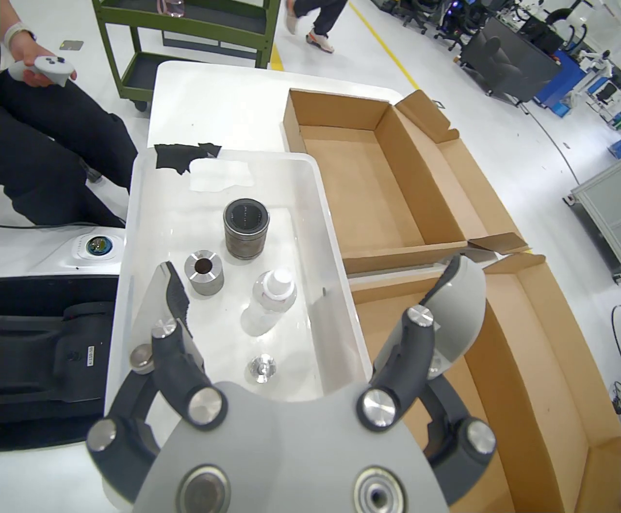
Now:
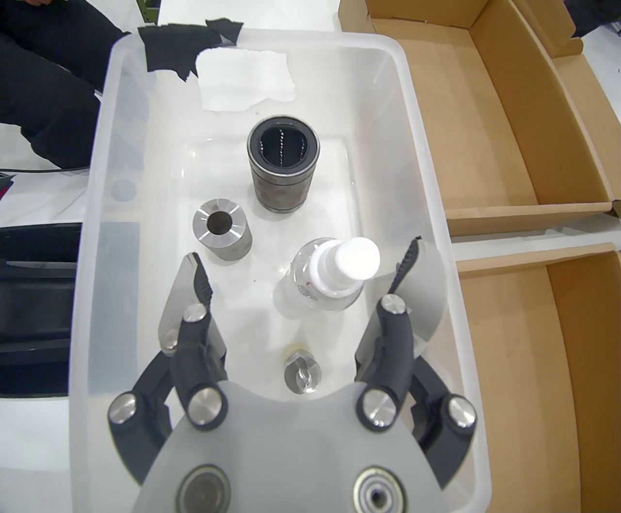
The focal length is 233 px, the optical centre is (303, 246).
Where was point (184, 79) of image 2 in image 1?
[180, 174]
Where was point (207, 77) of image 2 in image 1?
[195, 173]
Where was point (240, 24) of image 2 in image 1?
[220, 147]
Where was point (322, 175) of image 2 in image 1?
[275, 233]
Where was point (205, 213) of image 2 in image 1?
[193, 260]
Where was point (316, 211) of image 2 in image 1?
[270, 258]
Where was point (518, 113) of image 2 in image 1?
[407, 186]
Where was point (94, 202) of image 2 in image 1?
[128, 252]
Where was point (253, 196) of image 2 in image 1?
[224, 247]
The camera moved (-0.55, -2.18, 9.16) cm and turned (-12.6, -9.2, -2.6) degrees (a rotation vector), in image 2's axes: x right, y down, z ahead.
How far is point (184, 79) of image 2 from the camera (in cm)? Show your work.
In image 1: (180, 174)
Lens distortion: too large to triangulate
Depth by eye: about 16.8 cm
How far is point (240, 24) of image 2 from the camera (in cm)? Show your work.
In image 1: (220, 147)
Lens distortion: too large to triangulate
Depth by eye: about 14.2 cm
